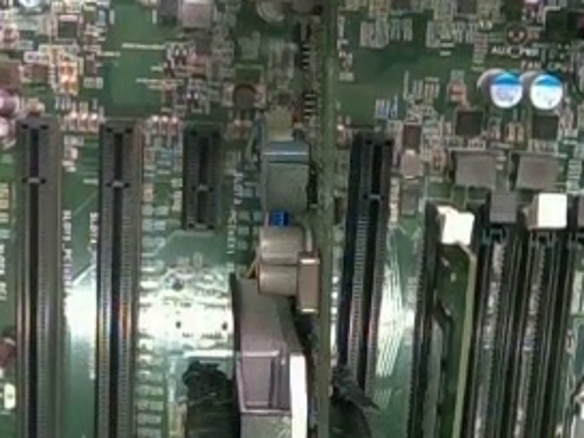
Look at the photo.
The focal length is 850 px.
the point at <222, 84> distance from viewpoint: 20.5 centimetres
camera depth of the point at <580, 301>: 22.2 centimetres
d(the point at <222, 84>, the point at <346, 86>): 3.1 centimetres
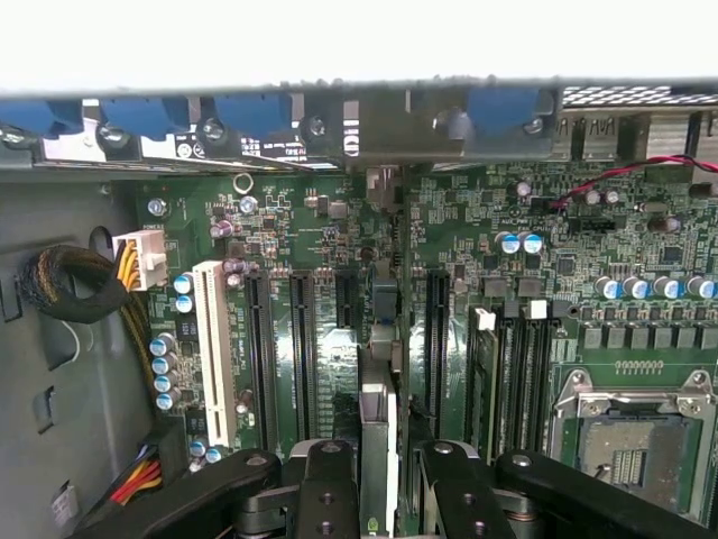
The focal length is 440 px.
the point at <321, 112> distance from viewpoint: 8.4 centimetres
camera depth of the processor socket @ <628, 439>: 21.0 centimetres
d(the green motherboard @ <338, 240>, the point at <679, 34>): 16.2 centimetres
